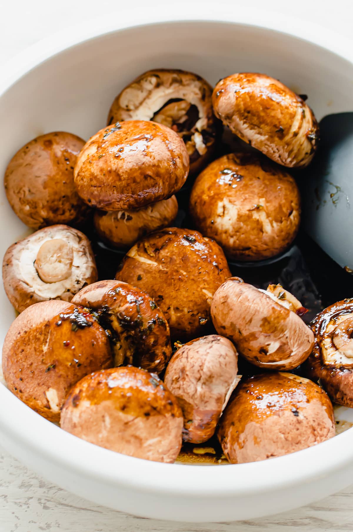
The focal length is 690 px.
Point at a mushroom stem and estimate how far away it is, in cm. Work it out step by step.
Pixel: (54, 260)
Edges: (48, 282), (61, 238)
Size in pixels = sqrt((61 - 48)^2 + (282 - 238)^2) = 46 px
Physical size ≈ 2.0 cm
Depth = focal length * physical size / size in pixels = 690 * 2.0 / 46 = 30.0 cm
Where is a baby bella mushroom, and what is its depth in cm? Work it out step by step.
Pixel: (261, 325)
Edges: (216, 292), (306, 357)
Size in pixels = sqrt((306 - 216)^2 + (357 - 292)^2) = 111 px
Physical size ≈ 4.1 cm
Depth = focal length * physical size / size in pixels = 690 * 4.1 / 111 = 25.5 cm
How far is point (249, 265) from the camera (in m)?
0.331
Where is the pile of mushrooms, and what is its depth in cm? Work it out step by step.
Pixel: (173, 277)
Edges: (148, 72), (194, 444)
Size in pixels = sqrt((194 - 148)^2 + (444 - 72)^2) = 375 px
Physical size ≈ 15.3 cm
Depth = focal length * physical size / size in pixels = 690 * 15.3 / 375 = 28.2 cm
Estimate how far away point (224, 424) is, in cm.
26.4
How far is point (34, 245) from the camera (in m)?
0.306
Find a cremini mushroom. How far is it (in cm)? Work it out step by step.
Pixel: (125, 414)
Edges: (68, 396), (181, 432)
Size in pixels = sqrt((181 - 68)^2 + (432 - 396)^2) = 119 px
Physical size ≈ 4.0 cm
Depth = focal length * physical size / size in pixels = 690 * 4.0 / 119 = 23.2 cm
